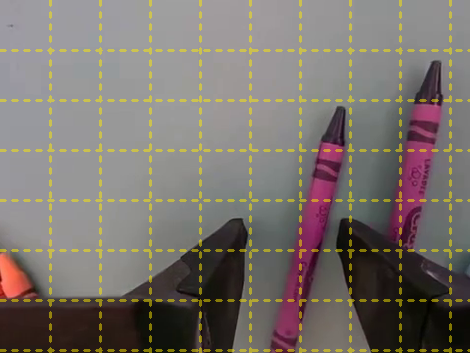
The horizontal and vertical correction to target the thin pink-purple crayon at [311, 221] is 5 mm right and 10 mm up.
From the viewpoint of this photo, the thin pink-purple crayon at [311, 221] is 98 mm away.
